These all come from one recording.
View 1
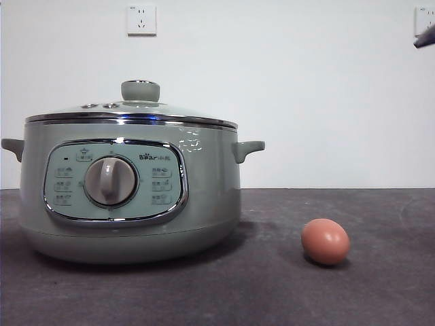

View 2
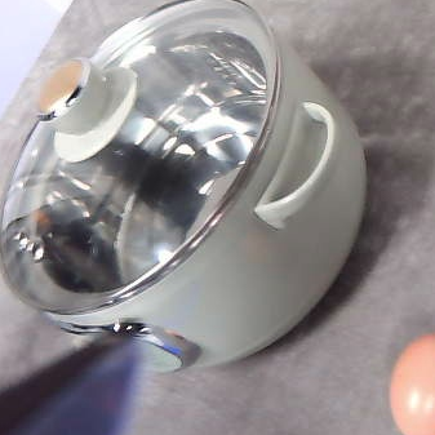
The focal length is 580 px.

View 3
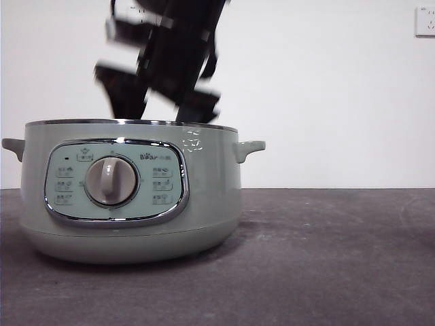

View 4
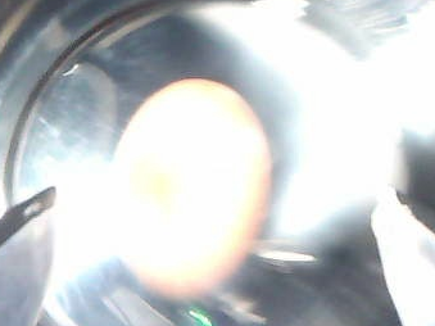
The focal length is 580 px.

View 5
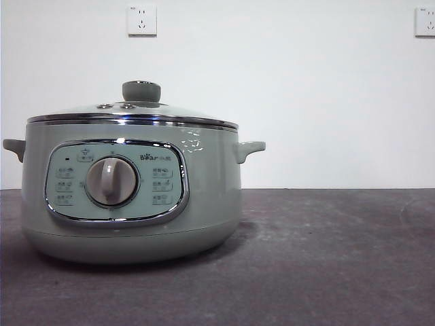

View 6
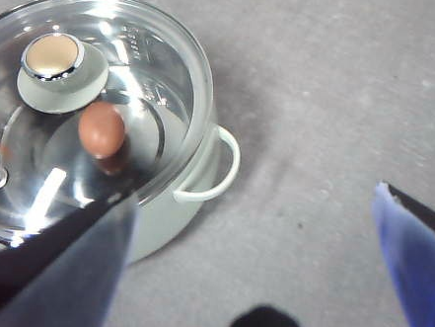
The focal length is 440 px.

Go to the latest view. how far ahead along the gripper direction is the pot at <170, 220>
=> About 21.4 cm
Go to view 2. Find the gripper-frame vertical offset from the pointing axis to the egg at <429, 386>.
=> Down: 12.4 cm
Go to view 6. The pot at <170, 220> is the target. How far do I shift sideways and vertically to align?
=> Left: 7.6 cm / down: 16.3 cm
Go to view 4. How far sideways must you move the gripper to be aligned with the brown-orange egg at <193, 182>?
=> Left: 1.0 cm
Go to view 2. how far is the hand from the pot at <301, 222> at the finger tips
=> About 21.1 cm
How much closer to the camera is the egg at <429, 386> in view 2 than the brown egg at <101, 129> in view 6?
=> 11.1 cm
